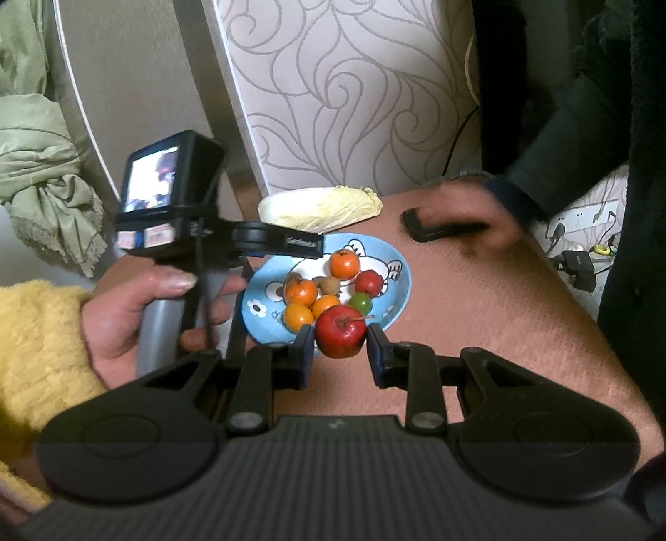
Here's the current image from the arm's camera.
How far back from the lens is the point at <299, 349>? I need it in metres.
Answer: 0.102m
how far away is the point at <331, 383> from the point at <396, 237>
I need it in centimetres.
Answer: 25.2cm
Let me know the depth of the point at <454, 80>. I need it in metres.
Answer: 0.533m
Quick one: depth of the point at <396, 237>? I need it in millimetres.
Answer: 465mm
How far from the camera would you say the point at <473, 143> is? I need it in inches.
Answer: 23.2in
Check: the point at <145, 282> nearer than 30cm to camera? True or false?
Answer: true
